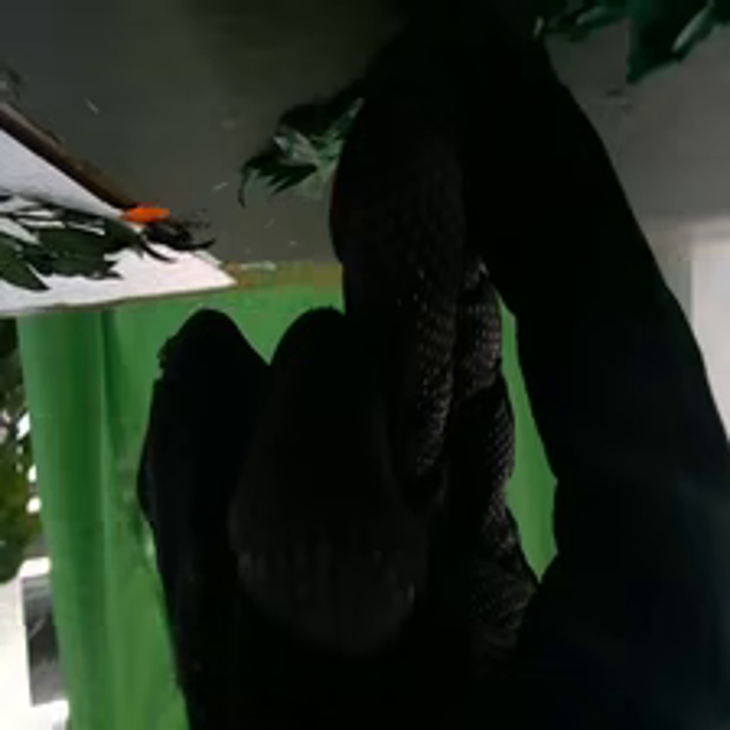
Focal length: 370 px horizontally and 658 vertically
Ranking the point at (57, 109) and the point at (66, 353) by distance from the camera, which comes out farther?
the point at (66, 353)
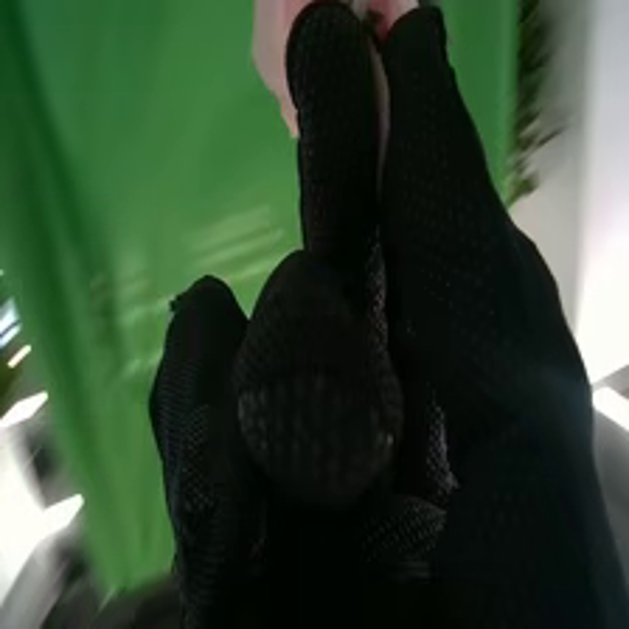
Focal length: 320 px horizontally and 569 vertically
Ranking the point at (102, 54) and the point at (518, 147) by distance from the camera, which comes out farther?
the point at (518, 147)
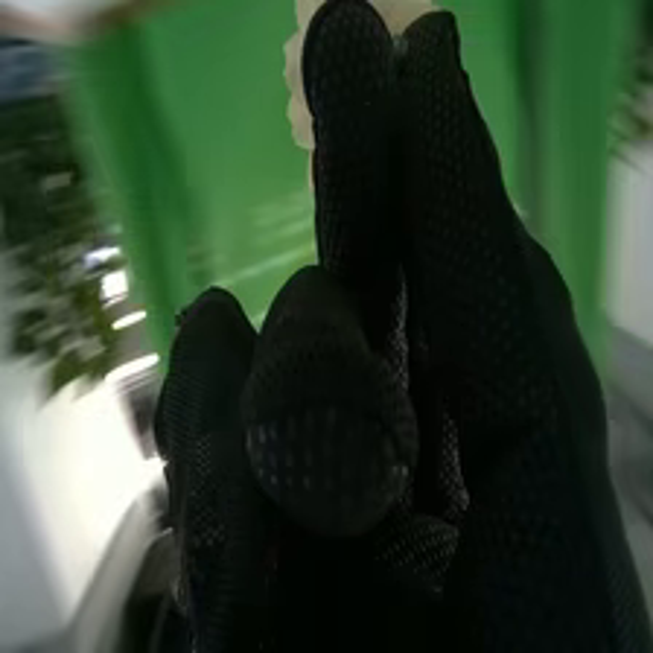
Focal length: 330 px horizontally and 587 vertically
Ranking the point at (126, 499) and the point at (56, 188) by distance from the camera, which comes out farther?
the point at (126, 499)
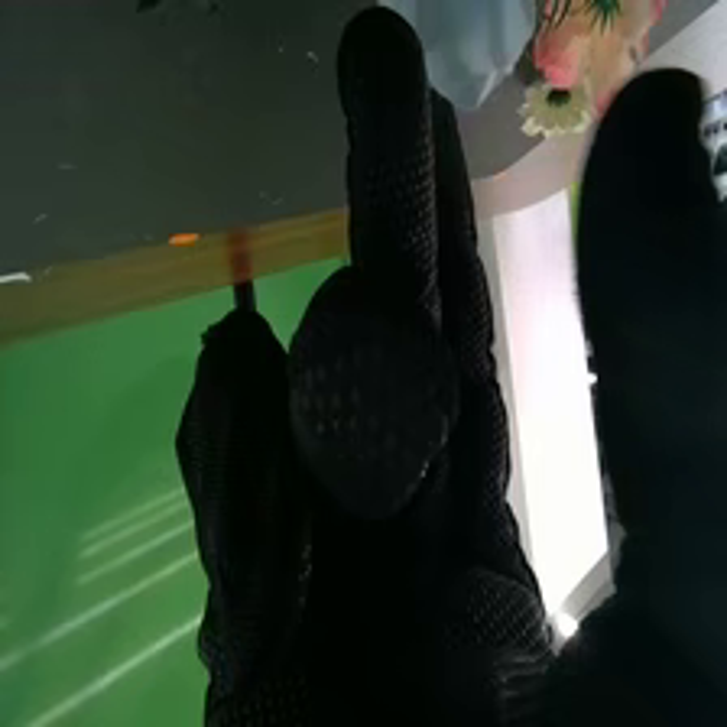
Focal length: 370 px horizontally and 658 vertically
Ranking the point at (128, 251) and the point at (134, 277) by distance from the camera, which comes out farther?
the point at (134, 277)
